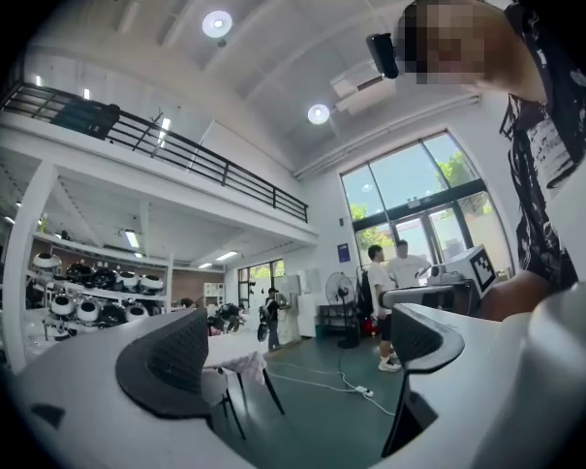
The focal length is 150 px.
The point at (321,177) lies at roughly 478 cm from the camera.
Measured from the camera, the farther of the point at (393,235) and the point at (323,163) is the point at (323,163).
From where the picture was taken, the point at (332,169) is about 449 cm away.
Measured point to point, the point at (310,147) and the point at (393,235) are 399 cm apart.
